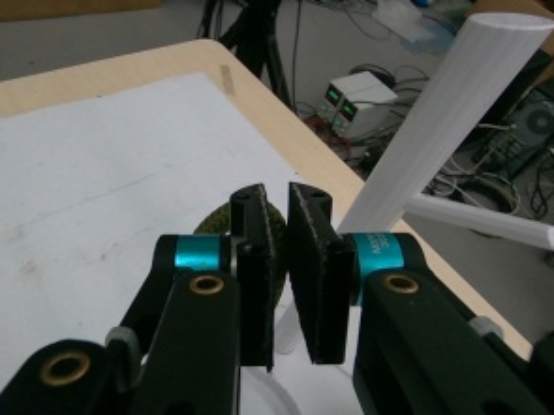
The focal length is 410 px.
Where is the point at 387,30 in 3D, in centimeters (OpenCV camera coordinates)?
(57.1, -92.2, 218.6)

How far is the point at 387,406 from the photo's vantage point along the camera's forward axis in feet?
0.22

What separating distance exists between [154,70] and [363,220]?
1.403 ft

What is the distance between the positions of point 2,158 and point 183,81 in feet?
0.72

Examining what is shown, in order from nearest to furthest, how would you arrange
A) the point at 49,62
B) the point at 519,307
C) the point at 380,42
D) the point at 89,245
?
1. the point at 89,245
2. the point at 519,307
3. the point at 49,62
4. the point at 380,42

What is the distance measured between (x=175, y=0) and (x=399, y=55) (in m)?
1.13

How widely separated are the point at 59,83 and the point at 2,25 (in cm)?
151.1

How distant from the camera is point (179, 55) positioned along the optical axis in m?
0.55

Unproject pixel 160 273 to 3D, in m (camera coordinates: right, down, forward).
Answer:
(-0.023, 0.013, 0.080)

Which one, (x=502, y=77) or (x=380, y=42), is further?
(x=380, y=42)

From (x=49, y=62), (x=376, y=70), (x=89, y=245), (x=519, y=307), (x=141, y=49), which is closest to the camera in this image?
(x=89, y=245)

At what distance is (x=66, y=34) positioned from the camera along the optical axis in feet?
5.26

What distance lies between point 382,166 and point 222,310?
11.5 cm

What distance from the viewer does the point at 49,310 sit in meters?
0.28

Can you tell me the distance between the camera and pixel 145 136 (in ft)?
1.36

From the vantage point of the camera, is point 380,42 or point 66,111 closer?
point 66,111

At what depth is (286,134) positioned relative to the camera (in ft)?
1.59

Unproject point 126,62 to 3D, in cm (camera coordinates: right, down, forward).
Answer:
(-19.6, -18.8, 51.1)

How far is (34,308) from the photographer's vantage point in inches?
11.05

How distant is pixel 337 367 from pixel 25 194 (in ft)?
0.96

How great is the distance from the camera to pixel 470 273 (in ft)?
4.19

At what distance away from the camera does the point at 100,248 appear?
323mm

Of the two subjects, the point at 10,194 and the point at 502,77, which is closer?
the point at 502,77
